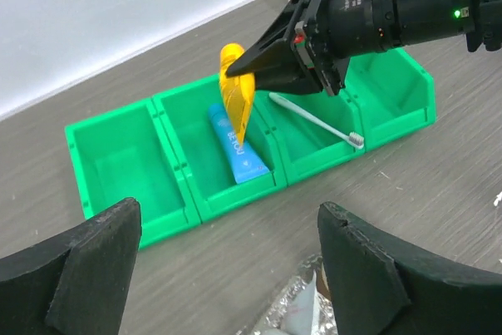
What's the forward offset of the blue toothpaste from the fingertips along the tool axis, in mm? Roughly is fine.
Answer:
Approximately 215 millimetres.
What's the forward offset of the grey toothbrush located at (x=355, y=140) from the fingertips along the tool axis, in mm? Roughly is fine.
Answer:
Approximately 241 millimetres.
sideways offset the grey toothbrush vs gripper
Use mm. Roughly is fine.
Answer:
Right by 160 millimetres.
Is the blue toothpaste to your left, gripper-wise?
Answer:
No.
